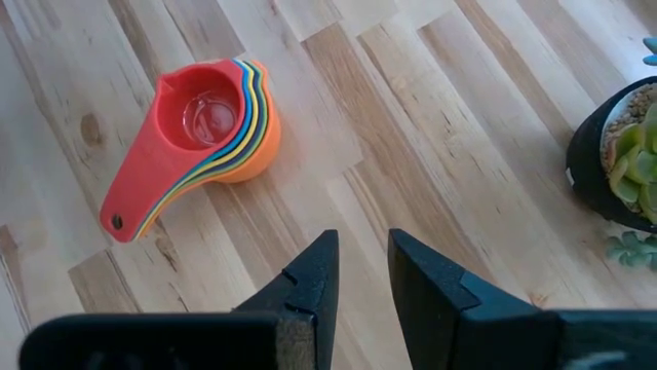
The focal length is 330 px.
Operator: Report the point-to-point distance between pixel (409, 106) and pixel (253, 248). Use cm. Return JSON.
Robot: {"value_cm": 17.4}
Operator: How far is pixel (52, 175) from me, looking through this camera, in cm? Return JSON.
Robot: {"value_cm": 28.8}
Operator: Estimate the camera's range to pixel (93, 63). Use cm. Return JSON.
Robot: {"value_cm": 30.1}
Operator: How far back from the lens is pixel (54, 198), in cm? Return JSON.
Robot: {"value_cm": 28.5}
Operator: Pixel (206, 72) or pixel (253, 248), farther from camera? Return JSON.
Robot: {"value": "pixel (253, 248)"}
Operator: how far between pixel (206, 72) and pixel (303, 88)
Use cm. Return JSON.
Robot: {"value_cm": 8.8}
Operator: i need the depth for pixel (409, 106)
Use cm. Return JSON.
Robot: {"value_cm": 27.8}
